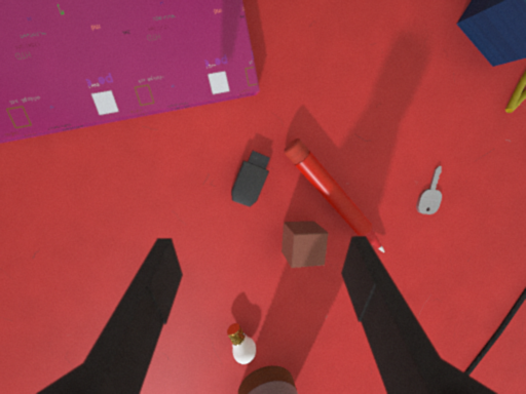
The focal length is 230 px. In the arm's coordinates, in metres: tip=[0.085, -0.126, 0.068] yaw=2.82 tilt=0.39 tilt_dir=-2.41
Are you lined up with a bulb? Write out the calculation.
Bulb: at (240, 344)
Spot straight below the gripper: (240, 205)
Error right in the image ≈ -0.007 m
Error up in the image ≈ -0.113 m
Image right, in the arm's axes = (cos(yaw), sin(yaw)) = (cos(2.82), sin(2.82)) = (-0.949, 0.316)
Image up, in the arm's axes = (-sin(yaw), cos(yaw)) = (-0.316, -0.949)
Move = error right · image right + error up · image up = -0.007 · (-0.949, 0.316) + (-0.113) · (-0.316, -0.949) = (0.042, 0.105) m
New position = tip + move = (0.085, -0.126) + (0.042, 0.105) = (0.127, -0.021) m
Distance to move = √(0.042² + 0.105²) = 0.113 m
Lined up (within 0.02 m)? 0.113 ≥ 0.02, so no
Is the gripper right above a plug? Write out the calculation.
Plug: at (250, 180)
Spot straight below the gripper: (240, 205)
Error right in the image ≈ 0.005 m
Error up in the image ≈ 0.022 m
Image right, in the arm's axes = (cos(yaw), sin(yaw)) = (cos(2.82), sin(2.82)) = (-0.949, 0.316)
Image up, in the arm's axes = (-sin(yaw), cos(yaw)) = (-0.316, -0.949)
Move = error right · image right + error up · image up = 0.005 · (-0.949, 0.316) + 0.022 · (-0.316, -0.949) = (-0.012, -0.019) m
New position = tip + move = (0.085, -0.126) + (-0.012, -0.019) = (0.073, -0.145) m
Distance to move = √((-0.012)² + (-0.019)²) = 0.022 m
Lined up (within 0.02 m)? 0.022 ≥ 0.02, so no
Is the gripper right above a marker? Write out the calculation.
Marker: at (330, 190)
Spot straight below the gripper: (240, 205)
Error right in the image ≈ 0.065 m
Error up in the image ≈ 0.012 m
Image right, in the arm's axes = (cos(yaw), sin(yaw)) = (cos(2.82), sin(2.82)) = (-0.949, 0.316)
Image up, in the arm's axes = (-sin(yaw), cos(yaw)) = (-0.316, -0.949)
Move = error right · image right + error up · image up = 0.065 · (-0.949, 0.316) + 0.012 · (-0.316, -0.949) = (-0.065, 0.009) m
New position = tip + move = (0.085, -0.126) + (-0.065, 0.009) = (0.020, -0.117) m
Distance to move = √((-0.065)² + 0.009²) = 0.066 m
Lined up (within 0.02 m)? 0.066 ≥ 0.02, so no
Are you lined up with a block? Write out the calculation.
Block: at (304, 243)
Spot straight below the gripper: (240, 205)
Error right in the image ≈ 0.041 m
Error up in the image ≈ -0.023 m
Image right, in the arm's axes = (cos(yaw), sin(yaw)) = (cos(2.82), sin(2.82)) = (-0.949, 0.316)
Image up, in the arm's axes = (-sin(yaw), cos(yaw)) = (-0.316, -0.949)
Move = error right · image right + error up · image up = 0.041 · (-0.949, 0.316) + (-0.023) · (-0.316, -0.949) = (-0.032, 0.035) m
New position = tip + move = (0.085, -0.126) + (-0.032, 0.035) = (0.053, -0.091) m
Distance to move = √((-0.032)² + 0.035²) = 0.047 m
Lined up (within 0.02 m)? 0.047 ≥ 0.02, so no
